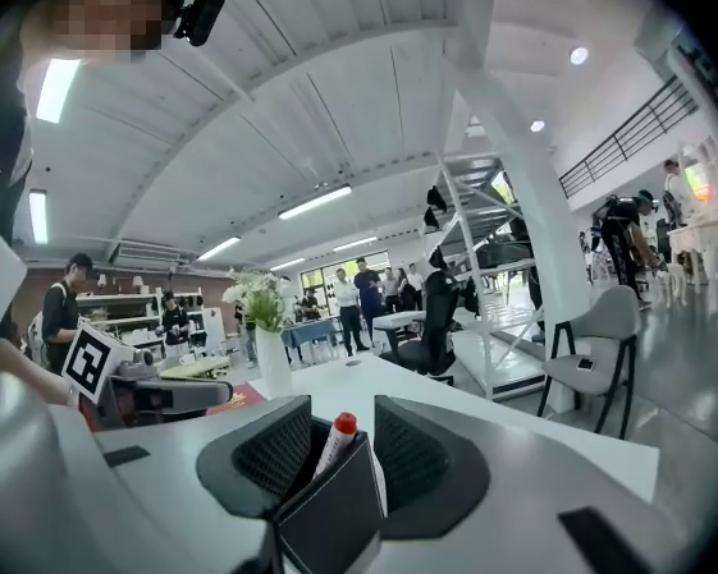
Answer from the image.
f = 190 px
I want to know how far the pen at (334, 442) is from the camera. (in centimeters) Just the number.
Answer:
10.3
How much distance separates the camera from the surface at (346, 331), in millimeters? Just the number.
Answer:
3471
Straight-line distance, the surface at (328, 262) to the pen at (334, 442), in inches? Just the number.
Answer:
179.8
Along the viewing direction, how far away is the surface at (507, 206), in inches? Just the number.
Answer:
46.2
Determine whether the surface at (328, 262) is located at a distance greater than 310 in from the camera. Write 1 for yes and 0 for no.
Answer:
0
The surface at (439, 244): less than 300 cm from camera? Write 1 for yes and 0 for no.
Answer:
1
